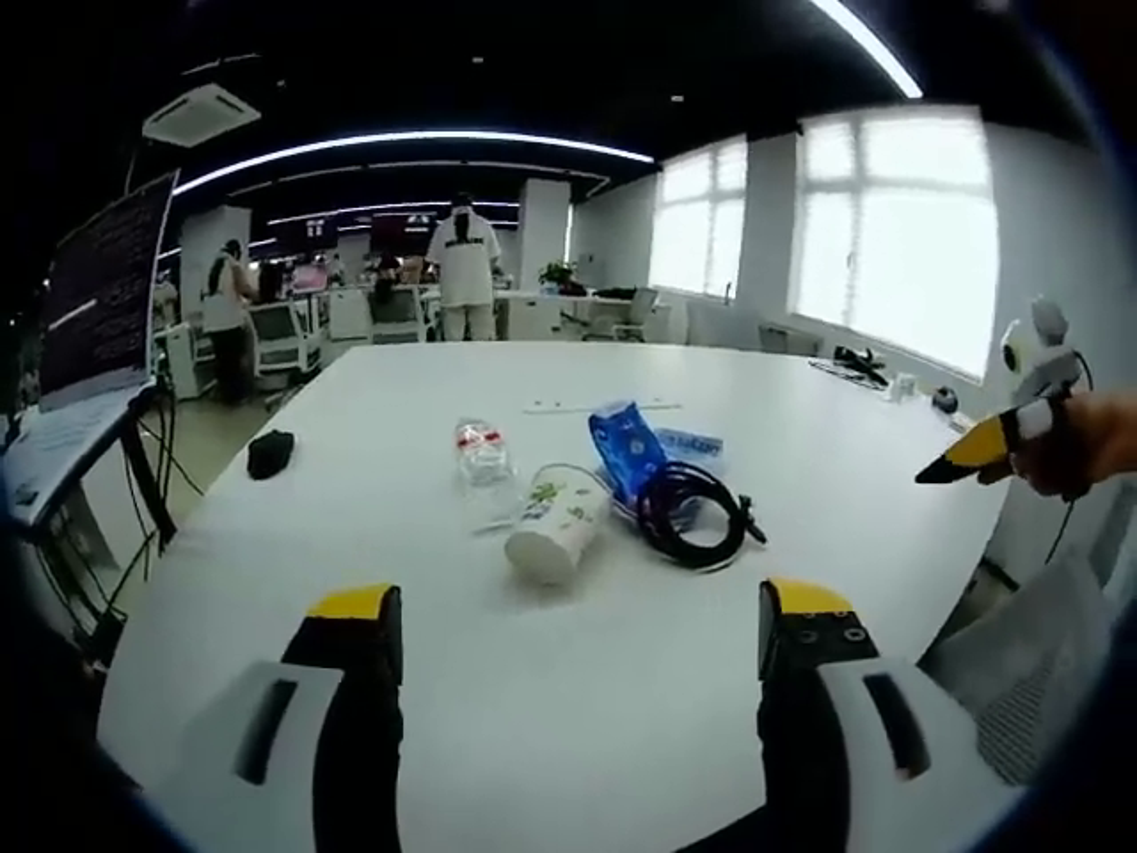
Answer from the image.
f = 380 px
the white paper cup at pixel 565,502 depth	27.6 cm.
estimated width of the white paper cup at pixel 565,502	5.5 cm.
the black mouse at pixel 270,452 z-depth	34.8 cm.
